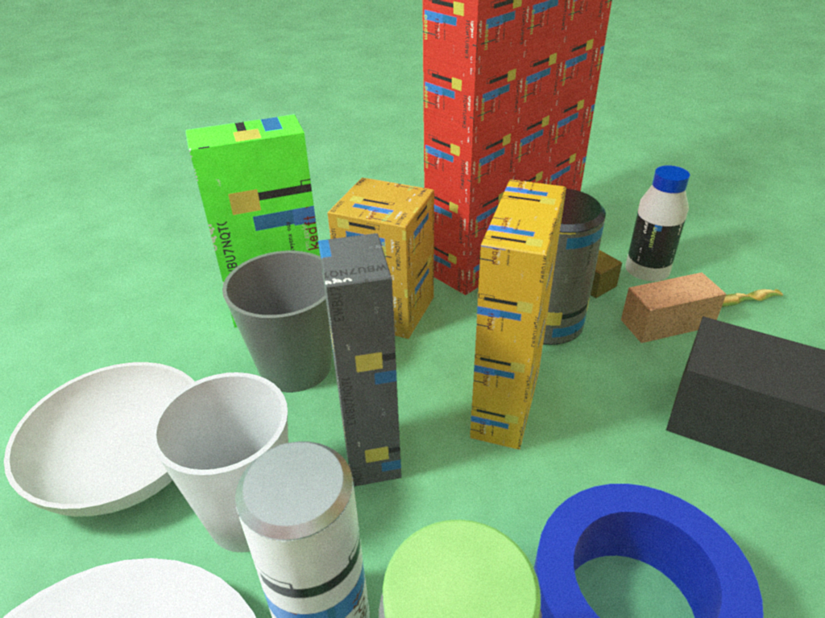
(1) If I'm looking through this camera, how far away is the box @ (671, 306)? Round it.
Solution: ~53 cm
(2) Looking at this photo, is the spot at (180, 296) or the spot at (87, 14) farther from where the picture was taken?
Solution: the spot at (87, 14)
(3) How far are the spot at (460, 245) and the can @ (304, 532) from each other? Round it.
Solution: ~36 cm
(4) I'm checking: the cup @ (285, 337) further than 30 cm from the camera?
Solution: yes
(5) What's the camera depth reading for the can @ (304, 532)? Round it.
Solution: ~27 cm
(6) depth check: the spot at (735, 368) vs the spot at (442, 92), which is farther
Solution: the spot at (442, 92)
